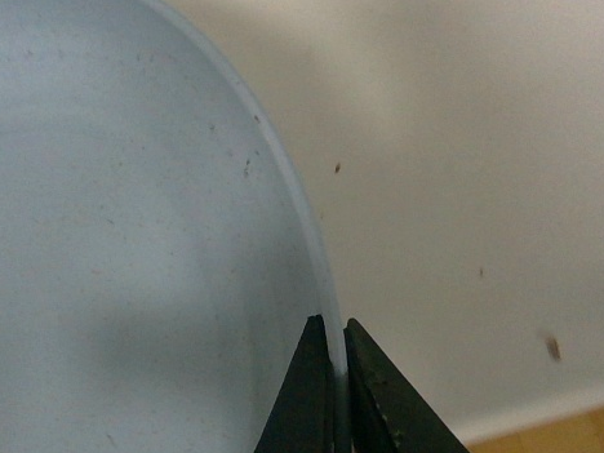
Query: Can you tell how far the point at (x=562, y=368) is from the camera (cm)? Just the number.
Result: 16.6
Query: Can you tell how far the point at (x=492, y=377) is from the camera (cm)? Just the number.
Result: 16.7
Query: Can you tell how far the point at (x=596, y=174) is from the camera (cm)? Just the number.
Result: 17.8
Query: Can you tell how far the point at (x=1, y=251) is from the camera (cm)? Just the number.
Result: 14.9
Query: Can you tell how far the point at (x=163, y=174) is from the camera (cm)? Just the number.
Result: 13.2
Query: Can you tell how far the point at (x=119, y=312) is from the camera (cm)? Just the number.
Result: 13.2
